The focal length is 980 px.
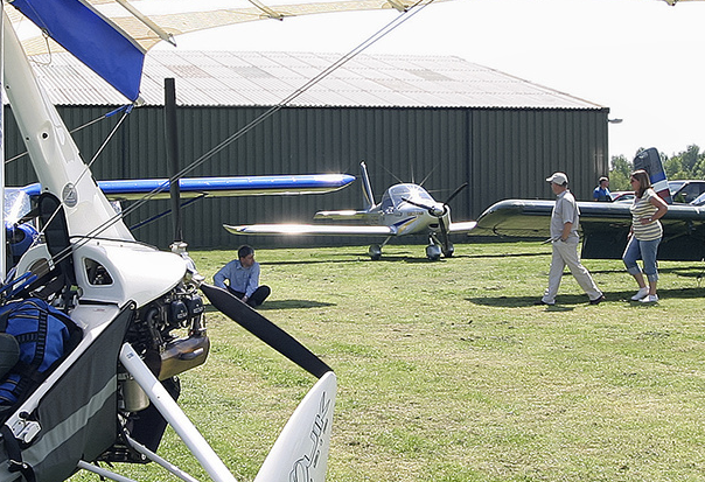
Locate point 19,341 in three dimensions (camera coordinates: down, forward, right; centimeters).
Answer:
(46, 457, -153)

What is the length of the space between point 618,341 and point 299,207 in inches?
843

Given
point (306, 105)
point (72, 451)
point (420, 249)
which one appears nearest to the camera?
point (72, 451)

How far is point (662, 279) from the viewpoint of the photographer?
58.0ft

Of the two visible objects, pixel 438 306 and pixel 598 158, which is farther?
pixel 598 158

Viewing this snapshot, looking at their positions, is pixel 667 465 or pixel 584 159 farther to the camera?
pixel 584 159

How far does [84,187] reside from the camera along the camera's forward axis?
5220mm

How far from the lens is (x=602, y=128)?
117 ft

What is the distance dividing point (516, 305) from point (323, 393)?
9.59 metres

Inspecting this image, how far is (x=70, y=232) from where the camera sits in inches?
198

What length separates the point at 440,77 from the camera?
38355 millimetres

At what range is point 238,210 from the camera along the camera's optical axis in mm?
31776

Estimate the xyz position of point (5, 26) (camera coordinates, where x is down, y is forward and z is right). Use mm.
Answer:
(-1061, 4904, -1709)

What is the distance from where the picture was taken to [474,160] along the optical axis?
33.9 meters

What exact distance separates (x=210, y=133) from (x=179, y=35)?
24.1 metres

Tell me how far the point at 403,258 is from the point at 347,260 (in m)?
1.41

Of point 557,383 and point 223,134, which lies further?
point 223,134

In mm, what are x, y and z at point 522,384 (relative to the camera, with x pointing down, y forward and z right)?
(1258, 8561, 1496)

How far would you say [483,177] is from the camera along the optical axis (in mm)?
33891

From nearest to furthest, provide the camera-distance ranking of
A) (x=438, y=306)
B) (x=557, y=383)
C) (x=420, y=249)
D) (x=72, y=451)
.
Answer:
(x=72, y=451) → (x=557, y=383) → (x=438, y=306) → (x=420, y=249)

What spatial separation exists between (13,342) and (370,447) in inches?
115

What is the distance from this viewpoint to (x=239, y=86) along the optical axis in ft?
109

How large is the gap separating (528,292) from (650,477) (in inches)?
402
